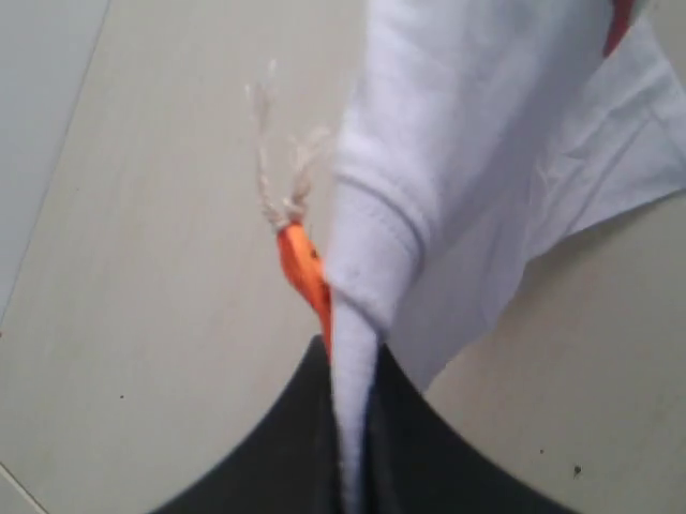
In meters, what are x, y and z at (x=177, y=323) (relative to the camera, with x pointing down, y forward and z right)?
(0.088, 0.516, -0.160)

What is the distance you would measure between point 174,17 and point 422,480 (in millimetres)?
565

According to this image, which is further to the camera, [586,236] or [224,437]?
[224,437]

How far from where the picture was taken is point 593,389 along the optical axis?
0.356 metres

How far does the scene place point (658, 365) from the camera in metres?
0.341

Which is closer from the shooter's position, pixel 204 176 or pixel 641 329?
pixel 641 329

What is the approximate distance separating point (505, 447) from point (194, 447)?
284 mm

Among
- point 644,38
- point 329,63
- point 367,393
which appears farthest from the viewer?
point 329,63

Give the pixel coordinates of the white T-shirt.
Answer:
(472, 129)

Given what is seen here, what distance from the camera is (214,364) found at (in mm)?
493

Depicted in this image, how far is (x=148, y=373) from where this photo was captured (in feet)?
1.729

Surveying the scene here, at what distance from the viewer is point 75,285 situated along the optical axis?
1.901 ft

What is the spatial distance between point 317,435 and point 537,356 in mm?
332

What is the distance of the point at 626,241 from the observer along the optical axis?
1.152ft

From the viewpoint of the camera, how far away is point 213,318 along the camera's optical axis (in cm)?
49.7

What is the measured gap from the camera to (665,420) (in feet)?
1.109

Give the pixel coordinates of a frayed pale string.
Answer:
(298, 193)

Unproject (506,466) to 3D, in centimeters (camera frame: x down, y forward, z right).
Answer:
(16.5, 37.6, 11.7)

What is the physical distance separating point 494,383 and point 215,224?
0.285 meters
